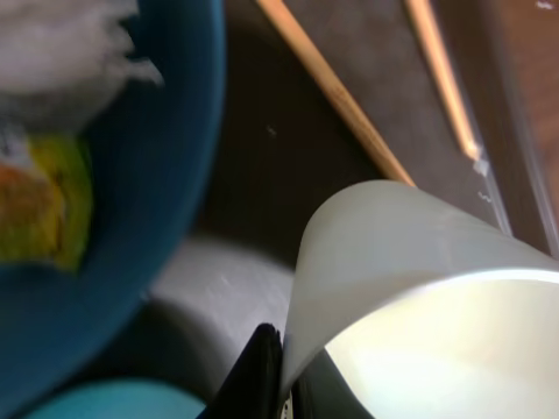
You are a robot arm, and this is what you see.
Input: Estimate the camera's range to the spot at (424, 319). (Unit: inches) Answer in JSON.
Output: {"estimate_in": 4.9}
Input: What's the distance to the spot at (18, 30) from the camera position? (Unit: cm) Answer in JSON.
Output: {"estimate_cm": 10.6}
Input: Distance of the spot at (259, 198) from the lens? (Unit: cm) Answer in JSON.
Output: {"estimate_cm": 15.0}
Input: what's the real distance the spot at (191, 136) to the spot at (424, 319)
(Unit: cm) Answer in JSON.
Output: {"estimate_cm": 9.4}
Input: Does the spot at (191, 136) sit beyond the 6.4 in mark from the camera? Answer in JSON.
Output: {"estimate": false}
